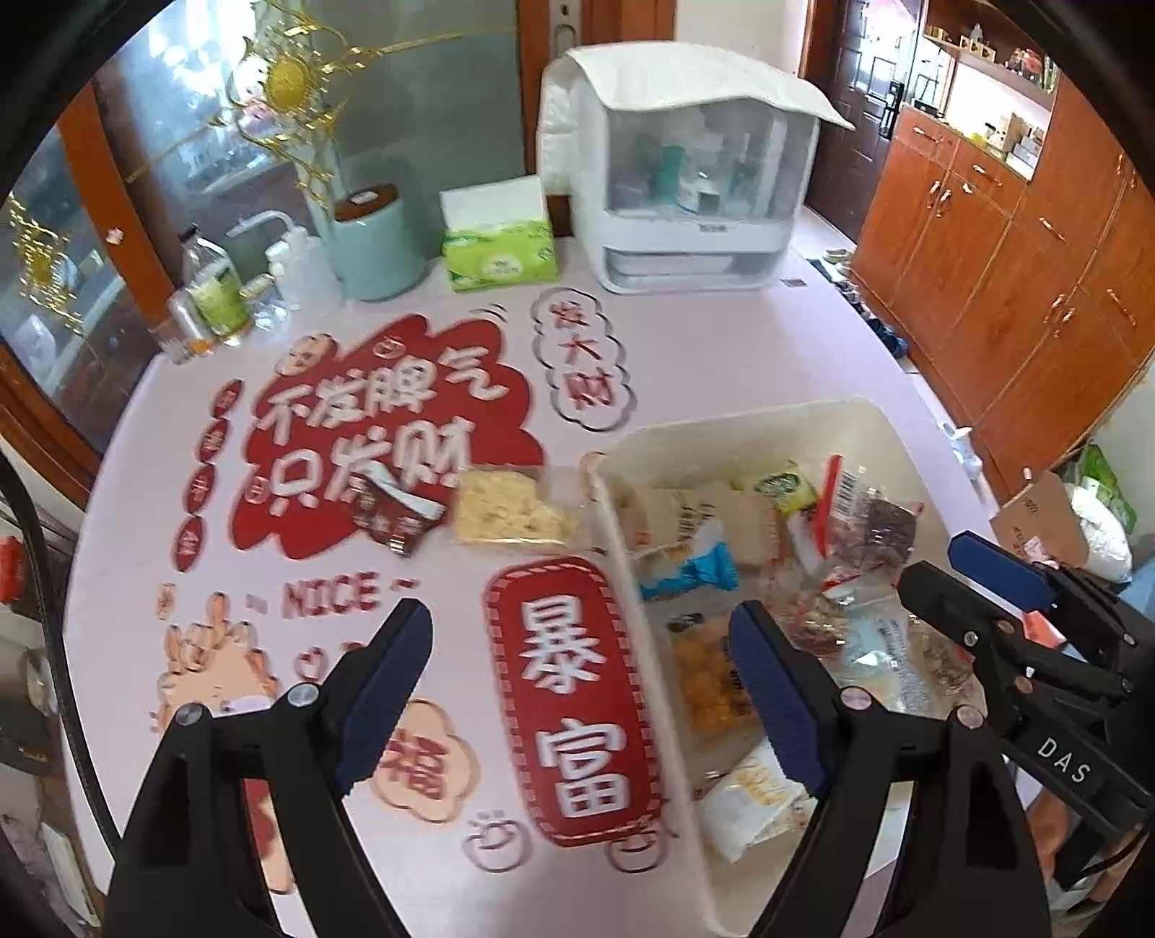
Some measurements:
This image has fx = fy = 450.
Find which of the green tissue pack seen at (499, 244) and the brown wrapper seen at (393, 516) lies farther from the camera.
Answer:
The green tissue pack, it's more distant.
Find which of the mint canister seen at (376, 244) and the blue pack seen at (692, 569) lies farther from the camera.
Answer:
The mint canister, it's more distant.
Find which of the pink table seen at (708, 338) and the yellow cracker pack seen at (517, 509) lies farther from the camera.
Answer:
The pink table, it's more distant.
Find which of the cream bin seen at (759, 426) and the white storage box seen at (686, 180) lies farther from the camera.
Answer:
The white storage box, it's more distant.
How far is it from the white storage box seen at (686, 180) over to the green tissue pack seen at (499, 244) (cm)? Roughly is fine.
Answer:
roughly 23cm
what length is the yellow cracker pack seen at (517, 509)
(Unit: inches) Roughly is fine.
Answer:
Around 4in, longest side.
